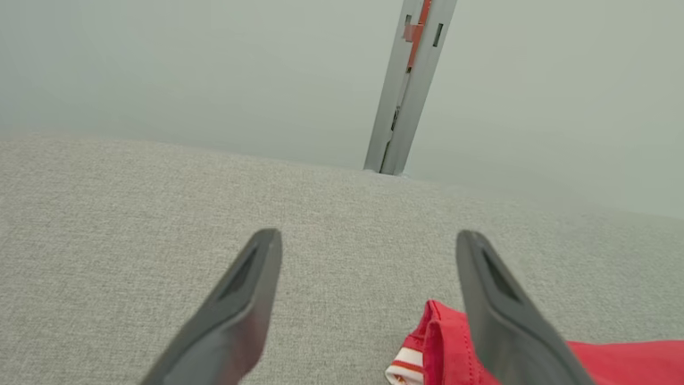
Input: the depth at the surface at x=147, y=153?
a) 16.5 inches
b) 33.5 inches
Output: a) 16.5 inches
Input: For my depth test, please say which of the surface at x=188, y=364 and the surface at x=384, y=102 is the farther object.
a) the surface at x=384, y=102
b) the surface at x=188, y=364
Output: a) the surface at x=384, y=102
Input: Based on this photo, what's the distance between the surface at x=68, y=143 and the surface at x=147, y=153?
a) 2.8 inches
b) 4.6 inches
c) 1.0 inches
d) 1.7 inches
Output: a) 2.8 inches
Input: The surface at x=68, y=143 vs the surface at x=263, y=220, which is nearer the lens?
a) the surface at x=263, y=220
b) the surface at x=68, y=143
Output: a) the surface at x=263, y=220
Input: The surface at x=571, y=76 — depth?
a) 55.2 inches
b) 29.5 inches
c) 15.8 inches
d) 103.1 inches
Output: b) 29.5 inches
